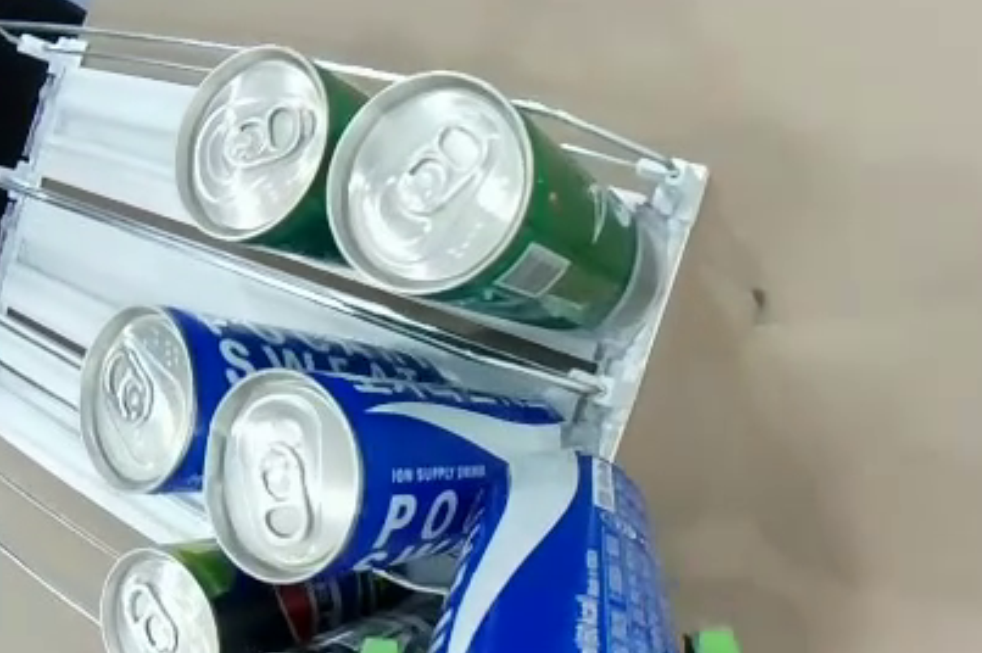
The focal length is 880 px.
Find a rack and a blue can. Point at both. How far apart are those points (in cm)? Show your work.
Rack: at (101, 240), depth ≈ 40.4 cm
Blue can: at (335, 471), depth ≈ 18.7 cm
Offset in the image plane ≈ 20.9 cm
Depth offset = 40.4 - 18.7 = 21.7 cm
Straight-line distance = sqrt(offset in the image plane^2 + depth offset^2) = sqrt(20.9^2 + 21.7^2) = 30.1 cm
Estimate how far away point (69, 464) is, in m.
0.409
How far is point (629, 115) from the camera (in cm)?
32.3
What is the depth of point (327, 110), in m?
0.203
